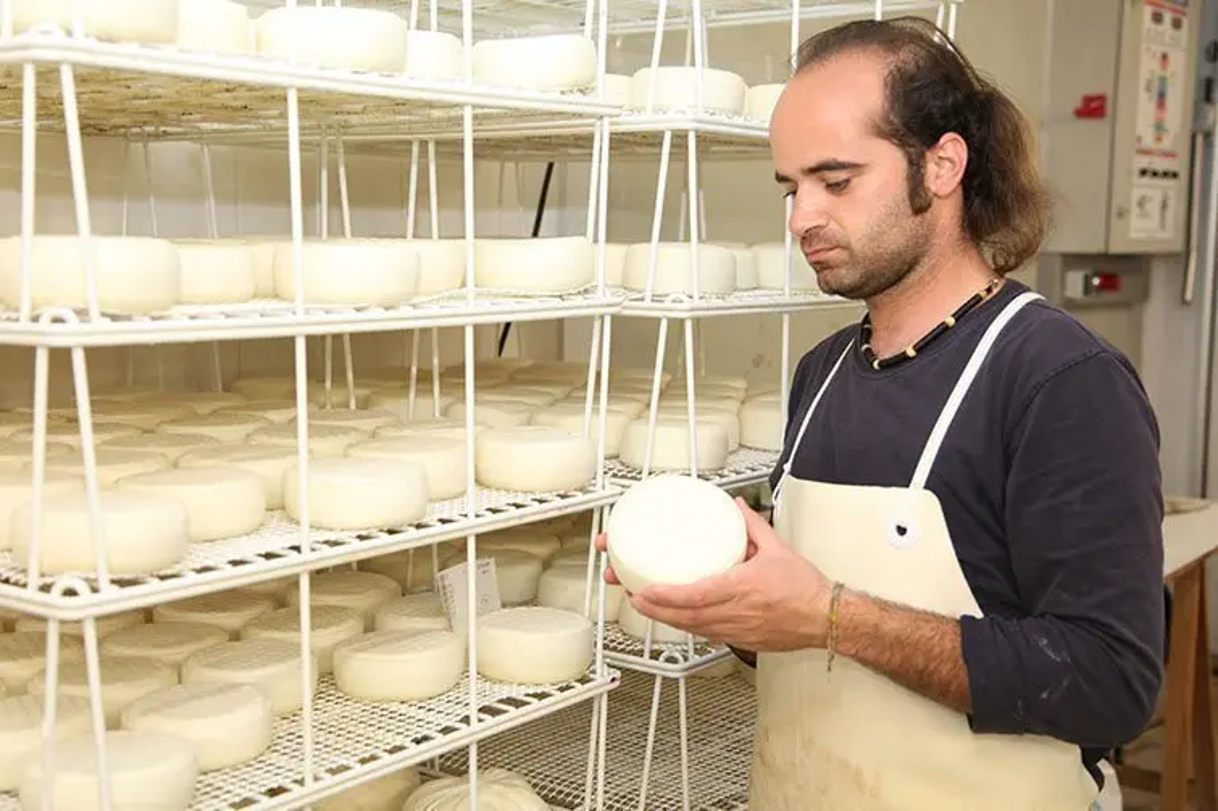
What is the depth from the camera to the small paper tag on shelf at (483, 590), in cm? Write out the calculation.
Opposite edges: (446, 568), (464, 633)
Actual size across the view ≈ 10.8 cm
Size in pixels = √((464 - 446)² + (633 - 568)²) = 67 px
Focal length ≈ 1340 px
Depth = focal length · actual size / size in pixels = 1340 · 10.8 / 67 = 216.0 cm
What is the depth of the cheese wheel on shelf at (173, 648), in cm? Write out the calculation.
Opposite edges: (107, 636), (227, 641)
Actual size across the view ≈ 18.0 cm
Size in pixels = √((227 - 107)² + (641 - 636)²) = 120 px
Depth = focal length · actual size / size in pixels = 1340 · 18.0 / 120 = 201.0 cm
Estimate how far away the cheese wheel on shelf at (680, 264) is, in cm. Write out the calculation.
Opposite edges: (624, 268), (736, 271)
Actual size across the view ≈ 19.8 cm
Size in pixels = √((736 - 624)² + (271 - 268)²) = 112 px
Depth = focal length · actual size / size in pixels = 1340 · 19.8 / 112 = 236.9 cm
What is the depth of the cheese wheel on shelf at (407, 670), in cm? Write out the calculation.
Opposite edges: (332, 668), (465, 664)
Actual size across the view ≈ 19.7 cm
Size in pixels = √((465 - 332)² + (668 - 664)²) = 133 px
Depth = focal length · actual size / size in pixels = 1340 · 19.7 / 133 = 198.5 cm
